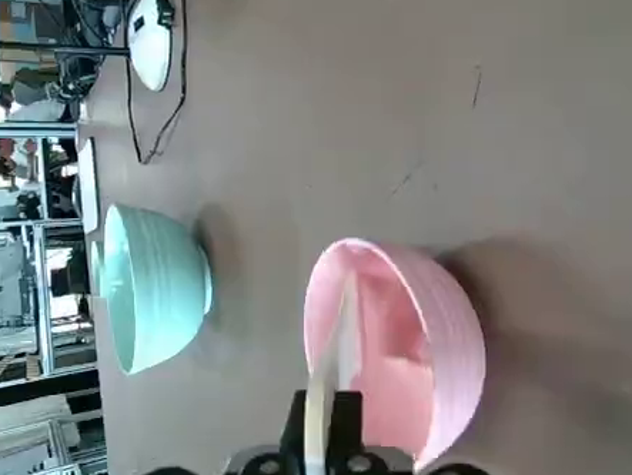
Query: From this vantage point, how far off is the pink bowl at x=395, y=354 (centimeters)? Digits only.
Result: 31.9
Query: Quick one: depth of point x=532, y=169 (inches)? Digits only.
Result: 9.5
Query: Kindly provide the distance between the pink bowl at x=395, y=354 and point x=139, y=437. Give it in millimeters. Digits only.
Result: 1027
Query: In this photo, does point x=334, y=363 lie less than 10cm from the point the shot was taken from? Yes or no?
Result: no
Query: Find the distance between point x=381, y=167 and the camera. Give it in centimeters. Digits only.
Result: 34.4
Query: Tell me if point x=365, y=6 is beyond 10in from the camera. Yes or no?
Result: yes
